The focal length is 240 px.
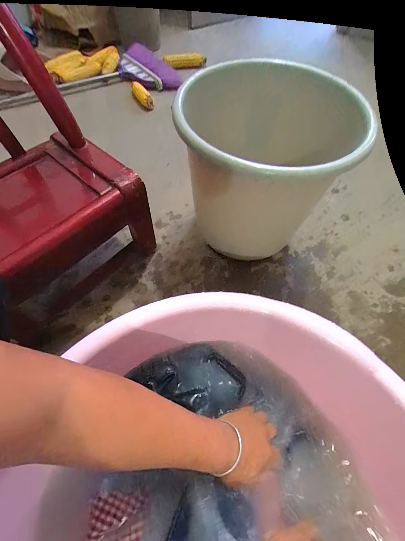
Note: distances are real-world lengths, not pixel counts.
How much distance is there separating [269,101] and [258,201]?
38.3cm

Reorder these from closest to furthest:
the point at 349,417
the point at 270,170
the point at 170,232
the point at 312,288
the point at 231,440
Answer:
the point at 231,440 < the point at 270,170 < the point at 349,417 < the point at 312,288 < the point at 170,232

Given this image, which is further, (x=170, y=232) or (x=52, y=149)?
(x=170, y=232)

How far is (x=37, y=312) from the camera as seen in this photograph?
0.539 m

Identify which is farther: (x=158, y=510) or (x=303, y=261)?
(x=303, y=261)

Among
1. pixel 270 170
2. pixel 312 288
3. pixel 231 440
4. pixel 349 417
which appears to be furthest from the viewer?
pixel 312 288

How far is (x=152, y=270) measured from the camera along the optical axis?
62.0 cm

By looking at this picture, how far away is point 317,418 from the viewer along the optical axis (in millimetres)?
424

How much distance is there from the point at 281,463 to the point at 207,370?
0.174 metres

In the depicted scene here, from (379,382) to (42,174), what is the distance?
671mm

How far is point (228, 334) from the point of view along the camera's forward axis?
43.0cm

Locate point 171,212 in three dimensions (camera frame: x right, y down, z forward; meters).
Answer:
(-0.096, -0.176, 0.742)

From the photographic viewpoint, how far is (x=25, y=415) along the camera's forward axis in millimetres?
182

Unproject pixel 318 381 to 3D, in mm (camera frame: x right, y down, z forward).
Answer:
(205, 197, 428)

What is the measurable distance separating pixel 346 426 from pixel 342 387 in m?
0.066

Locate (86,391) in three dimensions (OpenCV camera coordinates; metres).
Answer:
(-0.106, 0.110, 0.220)

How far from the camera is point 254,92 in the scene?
0.595m

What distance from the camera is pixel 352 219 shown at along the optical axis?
2.410ft

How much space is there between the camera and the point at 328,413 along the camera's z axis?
0.424 meters

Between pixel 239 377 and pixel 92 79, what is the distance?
144.0 centimetres

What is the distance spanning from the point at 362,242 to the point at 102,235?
27.48 inches

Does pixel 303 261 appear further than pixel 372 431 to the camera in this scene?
Yes

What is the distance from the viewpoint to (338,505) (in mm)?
351
